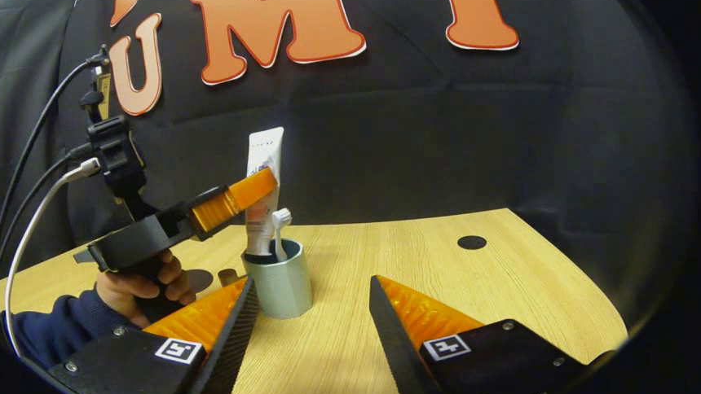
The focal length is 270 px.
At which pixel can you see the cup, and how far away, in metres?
(279, 286), 0.279 metres

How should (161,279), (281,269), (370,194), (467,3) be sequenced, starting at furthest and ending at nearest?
(370,194), (467,3), (281,269), (161,279)

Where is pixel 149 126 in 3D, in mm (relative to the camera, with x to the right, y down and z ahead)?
(-553, -213, 547)

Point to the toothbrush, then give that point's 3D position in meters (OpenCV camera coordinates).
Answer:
(279, 222), at (-0.070, 0.030, 0.254)

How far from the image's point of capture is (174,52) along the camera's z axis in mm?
432

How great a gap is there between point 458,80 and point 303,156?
36.0 centimetres

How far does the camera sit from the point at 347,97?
462 mm

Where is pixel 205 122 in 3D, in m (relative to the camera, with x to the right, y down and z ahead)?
(-0.333, -0.194, 0.521)

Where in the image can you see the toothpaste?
(266, 152)

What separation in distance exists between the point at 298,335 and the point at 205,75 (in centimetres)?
58.7

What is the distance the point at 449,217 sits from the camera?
565 mm

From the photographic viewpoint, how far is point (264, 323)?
11.04 inches

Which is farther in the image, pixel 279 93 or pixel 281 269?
pixel 279 93

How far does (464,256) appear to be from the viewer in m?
0.400

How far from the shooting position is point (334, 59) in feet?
1.390

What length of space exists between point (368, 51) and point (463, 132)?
250 mm

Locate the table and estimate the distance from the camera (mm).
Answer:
[437,269], 378 mm

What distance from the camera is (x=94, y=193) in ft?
2.000

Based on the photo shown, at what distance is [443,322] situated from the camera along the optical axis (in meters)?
0.097

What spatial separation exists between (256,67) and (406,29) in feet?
1.015

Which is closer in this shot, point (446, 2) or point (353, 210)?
point (446, 2)
